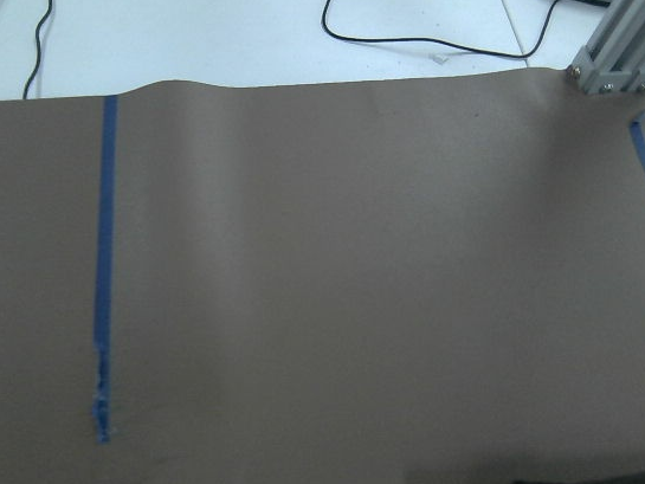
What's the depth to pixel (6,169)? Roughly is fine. 39 cm
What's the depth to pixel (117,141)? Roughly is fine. 40 cm
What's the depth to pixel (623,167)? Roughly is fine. 42 cm
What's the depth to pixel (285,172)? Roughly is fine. 40 cm
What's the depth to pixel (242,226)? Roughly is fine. 38 cm
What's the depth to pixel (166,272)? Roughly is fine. 36 cm
